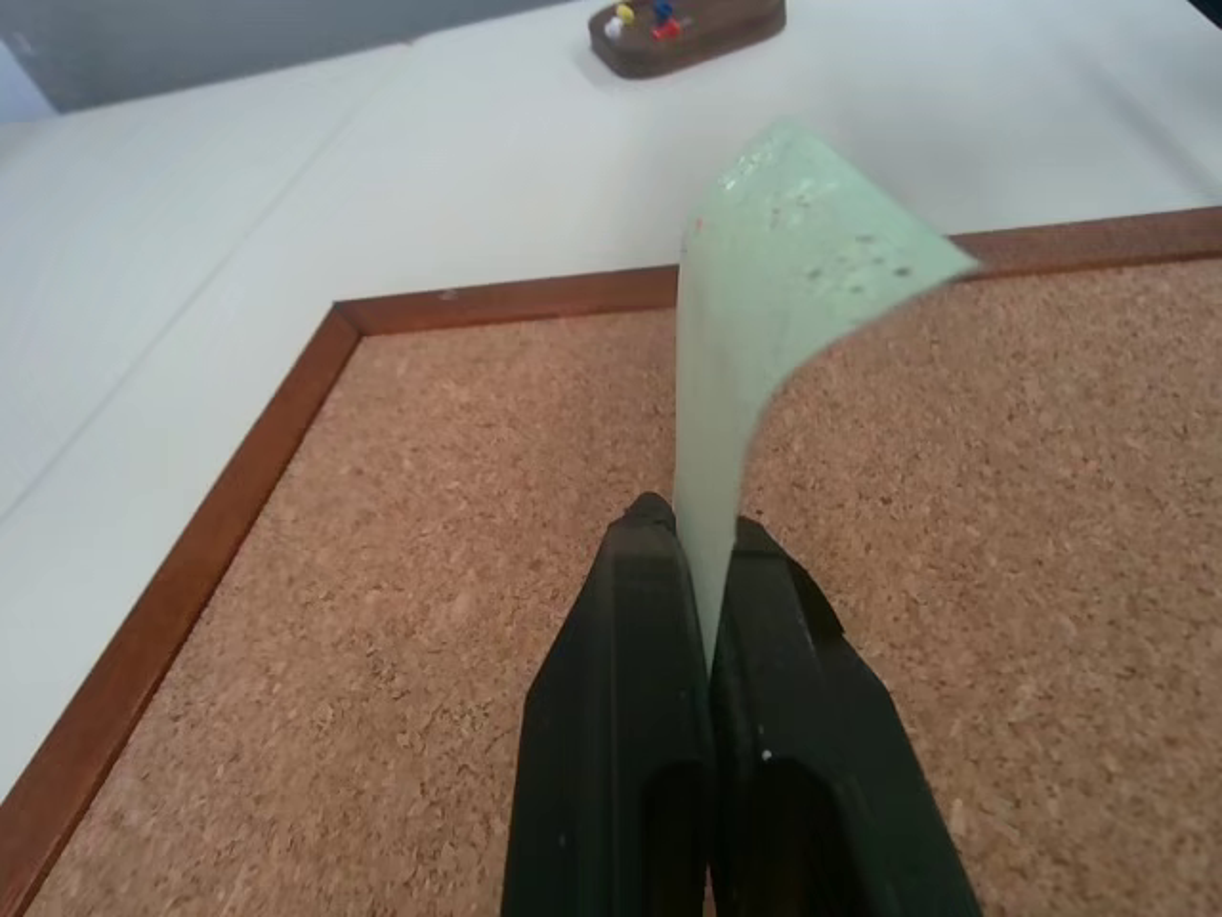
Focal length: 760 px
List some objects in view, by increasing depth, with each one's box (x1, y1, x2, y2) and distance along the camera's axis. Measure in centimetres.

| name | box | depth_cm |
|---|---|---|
| framed cork board | [0, 208, 1222, 917] | 14.0 |
| brown wooden pushpin holder | [588, 0, 787, 78] | 34.6 |

